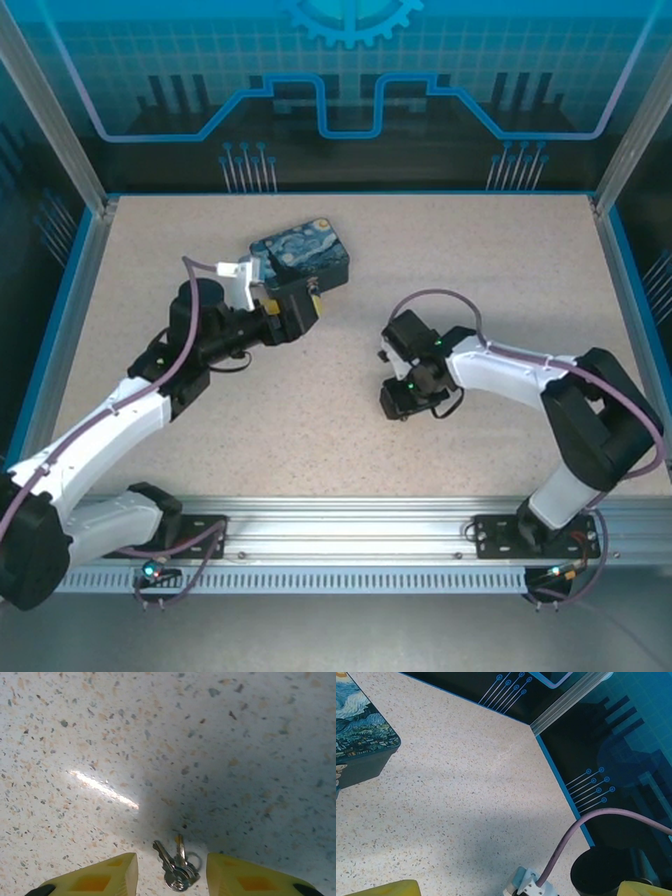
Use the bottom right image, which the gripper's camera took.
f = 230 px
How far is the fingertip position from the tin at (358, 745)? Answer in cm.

approx. 25.1 cm

